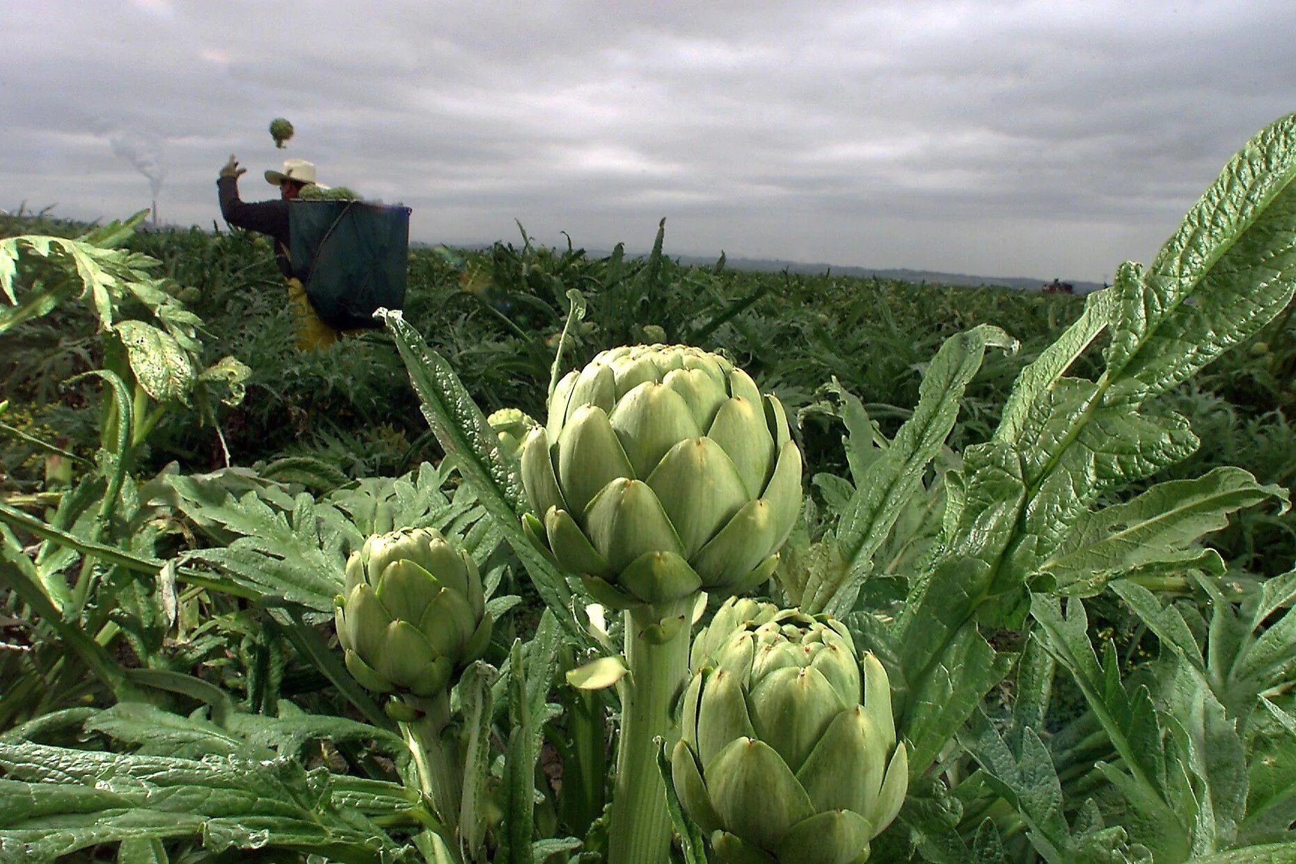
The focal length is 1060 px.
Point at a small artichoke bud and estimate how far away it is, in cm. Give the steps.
Location: (411, 613)
Endpoints: (407, 692), (415, 529)
Size in the image = sqrt((415 - 407)**2 + (692 - 529)**2) = 163 px
Actual size ~ 7.6 cm
Distance = focal length * actual size / size in the image = 1060 * 7.6 / 163 = 49.4 cm
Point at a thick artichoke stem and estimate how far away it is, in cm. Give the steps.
Location: (436, 760)
Endpoints: (422, 700), (455, 847)
Size in the image = sqrt((455 - 422)**2 + (847 - 700)**2) = 151 px
Actual size ~ 7.1 cm
Distance = focal length * actual size / size in the image = 1060 * 7.1 / 151 = 49.8 cm
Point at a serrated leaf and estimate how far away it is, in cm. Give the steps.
Location: (479, 460)
Endpoints: (394, 312), (591, 647)
Size in the image = sqrt((591 - 394)**2 + (647 - 312)**2) = 389 px
Actual size ~ 17.8 cm
Distance = focal length * actual size / size in the image = 1060 * 17.8 / 389 = 48.5 cm
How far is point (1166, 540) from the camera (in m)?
0.478
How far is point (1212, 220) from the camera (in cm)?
42.6
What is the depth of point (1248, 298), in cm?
42.0
